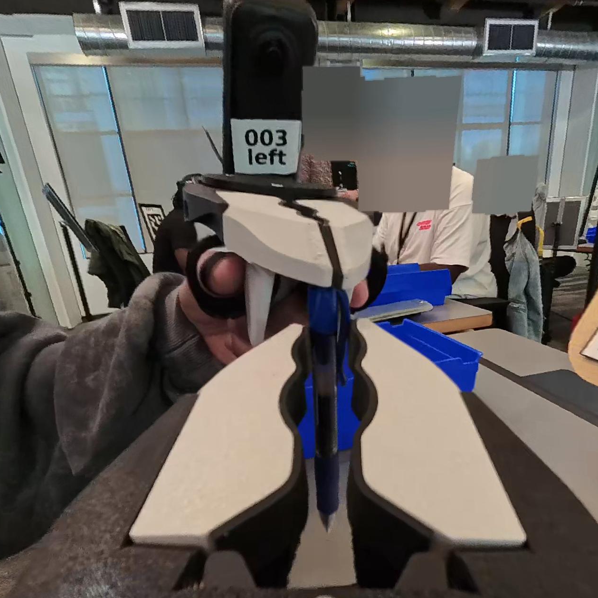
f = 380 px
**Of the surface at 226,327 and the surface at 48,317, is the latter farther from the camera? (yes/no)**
Yes

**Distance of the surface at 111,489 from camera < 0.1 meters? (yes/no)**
Yes

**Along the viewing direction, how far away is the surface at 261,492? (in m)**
0.07 meters

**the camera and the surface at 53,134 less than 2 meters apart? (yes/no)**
No

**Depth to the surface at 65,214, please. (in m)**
1.86 meters

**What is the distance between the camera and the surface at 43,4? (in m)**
4.17 meters

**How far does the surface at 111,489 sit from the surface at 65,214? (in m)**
2.08 meters

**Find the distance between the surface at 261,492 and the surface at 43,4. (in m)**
5.39 meters

